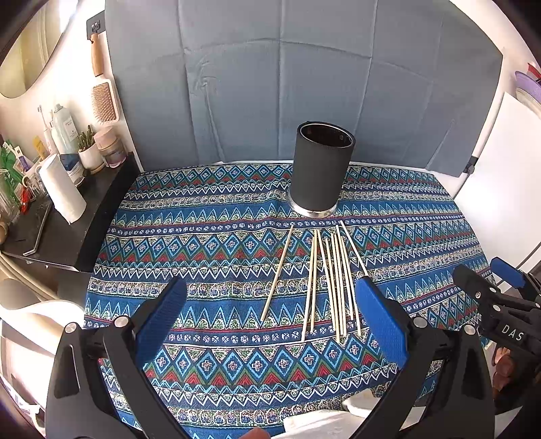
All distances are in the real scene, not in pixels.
Please determine how far apart pixel (x=150, y=191) and pixel (x=361, y=62) are. Roughly is fine.
59 cm
I need to know if pixel (x=254, y=287) is closer than 10 cm to the camera.
no
distance from camera to pixel (x=332, y=169)? Roughly is fine.
35 cm
What depth would a depth sensor at the camera report for pixel (x=187, y=375)? Roughly is fine.
22 cm
Which sits closer to the camera, pixel (x=205, y=341) or pixel (x=150, y=191), in this frame?
pixel (x=205, y=341)
Could you estimate how far pixel (x=257, y=294) is from the camera? Roughly is fine.
32 cm
Where along the depth axis is pixel (x=361, y=62), counting from the camera? Roughly is fine.
33 cm
